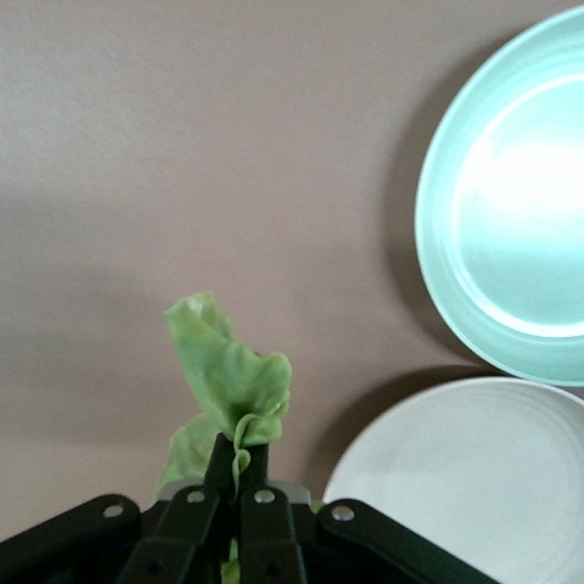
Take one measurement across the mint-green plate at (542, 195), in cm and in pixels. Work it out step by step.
True span ≈ 18.5 cm
Edges: (535, 26), (535, 380)
Span in pixels = 380 - 26 = 354 px
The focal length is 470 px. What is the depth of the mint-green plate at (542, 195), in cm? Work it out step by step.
Distance = focal length · true span / span in pixels = 470 · 18.5 / 354 = 24.6 cm
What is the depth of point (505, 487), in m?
0.300
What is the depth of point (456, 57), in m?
0.251
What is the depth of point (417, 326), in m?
0.285
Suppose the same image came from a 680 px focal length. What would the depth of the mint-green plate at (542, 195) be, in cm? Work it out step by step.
Distance = focal length · true span / span in pixels = 680 · 18.5 / 354 = 35.5 cm
